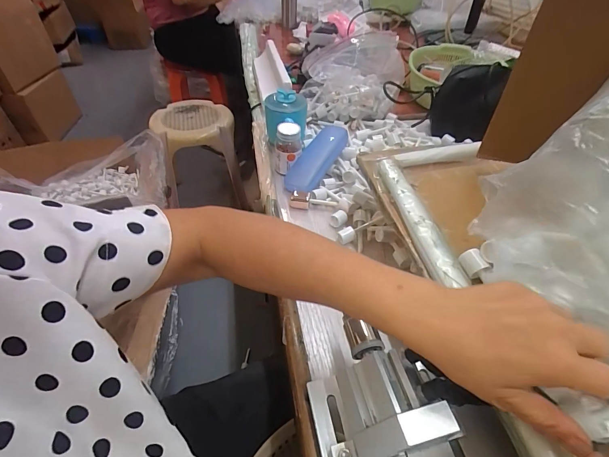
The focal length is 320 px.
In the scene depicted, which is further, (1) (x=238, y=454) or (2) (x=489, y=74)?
(2) (x=489, y=74)

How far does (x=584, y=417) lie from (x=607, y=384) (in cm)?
3.3

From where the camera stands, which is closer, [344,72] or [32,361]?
[32,361]

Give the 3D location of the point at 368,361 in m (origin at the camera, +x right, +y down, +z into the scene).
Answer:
(0.051, 0.107, 0.255)

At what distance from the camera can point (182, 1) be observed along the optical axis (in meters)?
1.55

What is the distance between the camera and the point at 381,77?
2.123ft

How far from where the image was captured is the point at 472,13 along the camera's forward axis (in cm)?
120.5

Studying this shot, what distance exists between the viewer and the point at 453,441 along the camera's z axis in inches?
10.19

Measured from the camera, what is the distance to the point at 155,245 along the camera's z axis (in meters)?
0.22

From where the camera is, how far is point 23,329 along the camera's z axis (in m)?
0.16

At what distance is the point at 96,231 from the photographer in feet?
0.67

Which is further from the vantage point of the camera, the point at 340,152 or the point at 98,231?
the point at 340,152

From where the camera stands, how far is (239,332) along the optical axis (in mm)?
1181

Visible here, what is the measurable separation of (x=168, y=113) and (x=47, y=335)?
54.64 inches

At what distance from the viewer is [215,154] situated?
1815 millimetres

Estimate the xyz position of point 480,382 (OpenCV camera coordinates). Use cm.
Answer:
(10.6, 9.2, 19.1)

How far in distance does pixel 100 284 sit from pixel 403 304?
0.20 m

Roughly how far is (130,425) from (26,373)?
0.06 m

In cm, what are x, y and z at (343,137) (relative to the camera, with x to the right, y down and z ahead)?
(7.0, -16.1, 56.3)

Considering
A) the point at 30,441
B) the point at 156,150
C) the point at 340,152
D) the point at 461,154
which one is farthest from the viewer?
the point at 156,150

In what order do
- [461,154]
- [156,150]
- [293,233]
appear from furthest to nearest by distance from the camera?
[156,150]
[461,154]
[293,233]

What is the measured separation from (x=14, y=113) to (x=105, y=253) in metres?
2.12

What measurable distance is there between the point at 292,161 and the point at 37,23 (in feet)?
7.06
